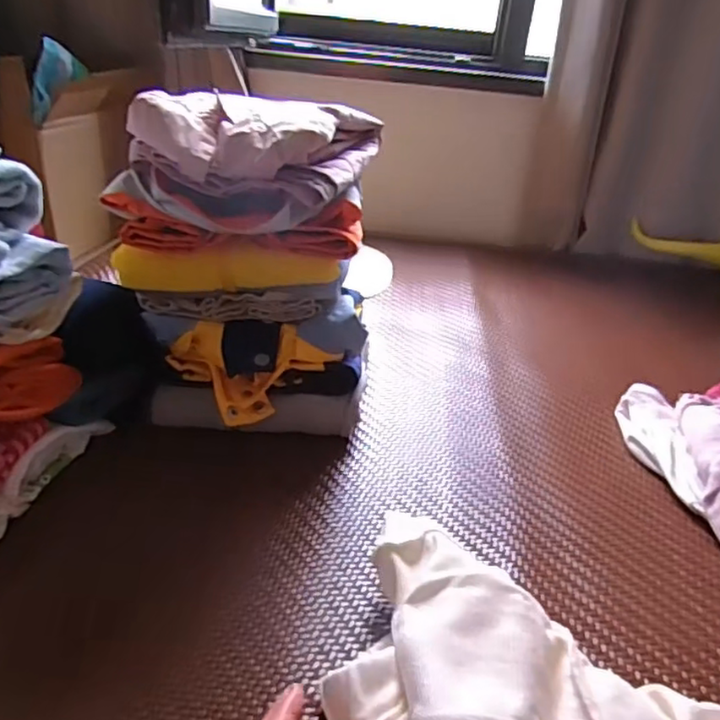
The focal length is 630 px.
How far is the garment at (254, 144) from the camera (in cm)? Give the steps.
Edge pixels: (127, 131), (380, 137)
Real size: about 25.4 cm
Size in the image = sqrt((380 - 127)^2 + (137 - 131)^2) = 253 px
Depth = focal length * real size / size in the image = 630 * 25.4 / 253 = 63.2 cm
